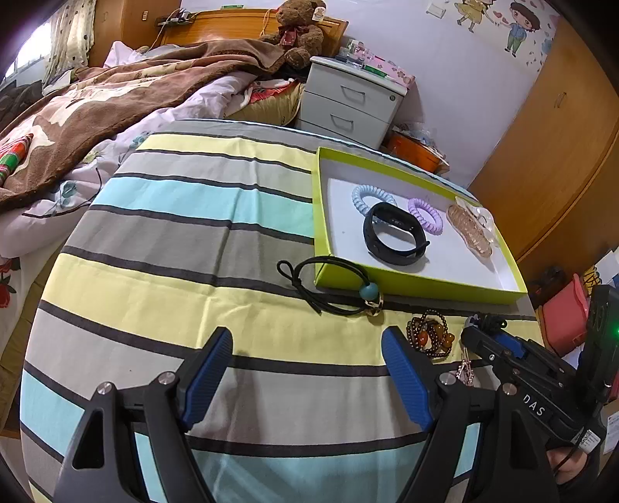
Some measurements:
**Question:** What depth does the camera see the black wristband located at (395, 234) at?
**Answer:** 221 mm

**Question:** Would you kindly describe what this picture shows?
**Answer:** A bedroom with an unmade bed and a teddy bear is seen behind a table with a striped cover, where hair ties and bracelets lie in and beside a shallow box, with black and blue gripper jaws in the foreground.

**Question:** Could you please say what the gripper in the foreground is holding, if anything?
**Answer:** Nothing, its jaws are open and empty

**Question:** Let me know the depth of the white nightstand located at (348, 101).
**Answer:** 771 mm

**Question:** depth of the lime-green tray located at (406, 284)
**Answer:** 163 mm

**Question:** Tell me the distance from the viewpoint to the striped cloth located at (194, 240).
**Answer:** 163 mm

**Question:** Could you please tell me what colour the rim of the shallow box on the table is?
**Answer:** Lime green

